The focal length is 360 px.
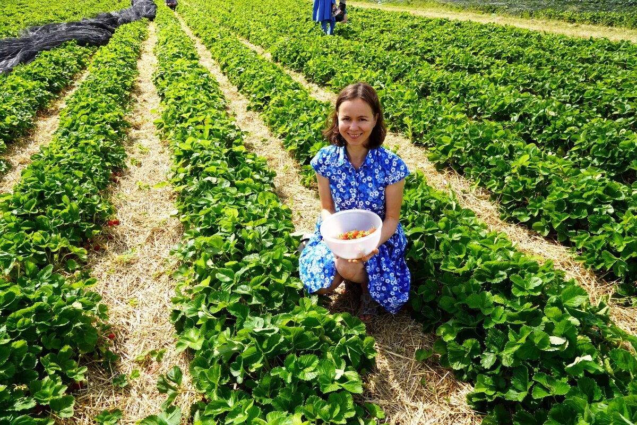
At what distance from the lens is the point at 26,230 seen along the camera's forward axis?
348 centimetres

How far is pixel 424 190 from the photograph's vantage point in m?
3.72

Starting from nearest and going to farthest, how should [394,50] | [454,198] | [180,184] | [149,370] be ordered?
[149,370] < [454,198] < [180,184] < [394,50]

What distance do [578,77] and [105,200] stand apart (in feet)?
27.7

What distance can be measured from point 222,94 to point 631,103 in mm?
7139

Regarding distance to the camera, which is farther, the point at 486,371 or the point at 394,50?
the point at 394,50

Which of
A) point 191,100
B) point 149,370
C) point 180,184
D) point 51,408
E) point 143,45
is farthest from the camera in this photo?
point 143,45

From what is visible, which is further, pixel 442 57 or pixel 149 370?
pixel 442 57

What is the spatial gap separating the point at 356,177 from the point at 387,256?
0.65 meters

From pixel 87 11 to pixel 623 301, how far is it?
26941mm

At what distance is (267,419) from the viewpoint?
1.83 m

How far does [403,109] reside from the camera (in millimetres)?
6109

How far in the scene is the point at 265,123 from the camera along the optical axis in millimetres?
6613

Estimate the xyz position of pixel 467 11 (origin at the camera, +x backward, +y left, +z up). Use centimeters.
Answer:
(-2170, -895, 1203)

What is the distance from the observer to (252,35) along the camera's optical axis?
13.8 m

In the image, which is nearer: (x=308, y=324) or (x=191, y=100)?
(x=308, y=324)

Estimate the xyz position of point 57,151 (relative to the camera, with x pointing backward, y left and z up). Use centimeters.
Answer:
(-471, 339, 80)

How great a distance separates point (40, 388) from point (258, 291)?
4.62 feet

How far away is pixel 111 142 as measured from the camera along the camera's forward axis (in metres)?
5.47

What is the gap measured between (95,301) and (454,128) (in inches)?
187

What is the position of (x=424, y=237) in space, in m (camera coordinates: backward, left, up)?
(-3.19, -0.94, -0.22)

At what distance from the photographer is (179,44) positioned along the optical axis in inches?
436

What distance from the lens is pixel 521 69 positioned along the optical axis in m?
7.55
